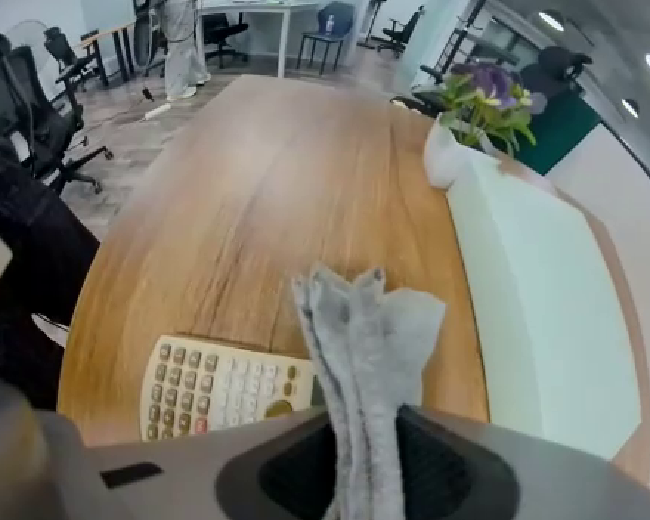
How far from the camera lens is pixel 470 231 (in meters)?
0.193

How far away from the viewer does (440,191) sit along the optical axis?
249mm

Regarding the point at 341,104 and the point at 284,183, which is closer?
the point at 284,183

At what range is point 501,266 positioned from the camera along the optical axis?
0.484 ft

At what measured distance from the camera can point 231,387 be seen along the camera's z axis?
4.85 inches

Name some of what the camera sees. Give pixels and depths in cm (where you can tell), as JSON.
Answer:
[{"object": "limp grey cloth", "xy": [365, 344]}, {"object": "cream-coloured button calculator", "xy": [220, 389], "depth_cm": 12.2}]

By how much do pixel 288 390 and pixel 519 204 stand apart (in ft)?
0.886

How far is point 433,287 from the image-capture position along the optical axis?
182mm

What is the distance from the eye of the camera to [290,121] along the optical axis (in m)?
0.282

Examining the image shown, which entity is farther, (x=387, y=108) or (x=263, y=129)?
(x=387, y=108)

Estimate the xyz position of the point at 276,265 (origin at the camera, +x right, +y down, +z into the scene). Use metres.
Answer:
(-0.038, 0.004, 0.180)

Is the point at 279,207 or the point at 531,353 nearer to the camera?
the point at 531,353

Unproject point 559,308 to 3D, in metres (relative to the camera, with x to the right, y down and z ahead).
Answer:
(0.194, 0.034, 0.120)

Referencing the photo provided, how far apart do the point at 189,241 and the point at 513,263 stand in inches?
10.51

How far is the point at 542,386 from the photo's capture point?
9.0cm

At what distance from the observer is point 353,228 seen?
0.673 ft

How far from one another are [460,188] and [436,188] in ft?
0.123

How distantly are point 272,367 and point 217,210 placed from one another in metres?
0.146
